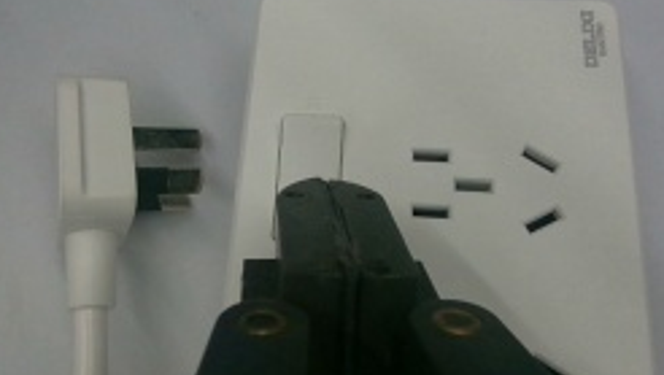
- Which has more distance from the camera: the spot at pixel column 319, row 365 or the white power strip at column 460, row 74?
(A) the white power strip at column 460, row 74
(B) the spot at pixel column 319, row 365
- (A)
- I need to know: is the spot at pixel column 41, row 122 over 40 centimetres from the camera?
(A) No
(B) Yes
- (A)
- Depth reading at the spot at pixel column 106, row 1?
(A) 143 centimetres
(B) 35 centimetres
(C) 70 centimetres
(D) 17 centimetres
- (D)
- the depth at the spot at pixel column 203, row 182?
(A) 8 centimetres
(B) 14 centimetres
- (B)
- Please give distance of the white power strip at column 460, row 74 from the spot at pixel column 263, row 308.
(A) 9 centimetres
(B) 15 centimetres
- (A)
- Estimate the camera's range to the spot at pixel column 619, row 341.
(A) 21 centimetres
(B) 12 centimetres
- (B)
- How far away from the viewer does the spot at pixel column 371, row 60 sit?
(A) 30 centimetres
(B) 66 centimetres
(C) 14 centimetres
- (C)
